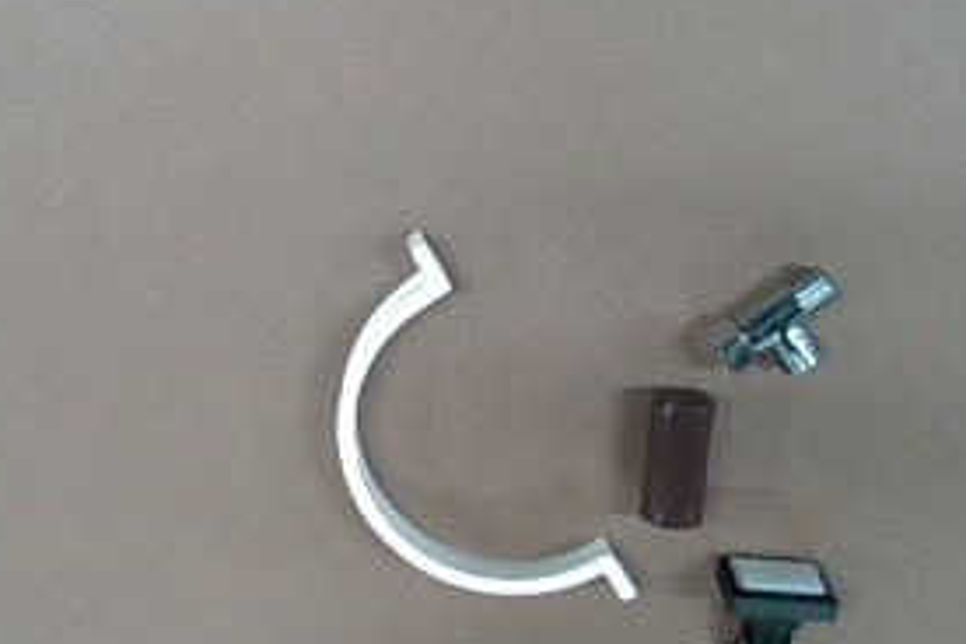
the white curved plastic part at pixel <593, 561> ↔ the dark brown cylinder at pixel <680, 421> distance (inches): 3.2
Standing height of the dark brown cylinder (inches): 1.0
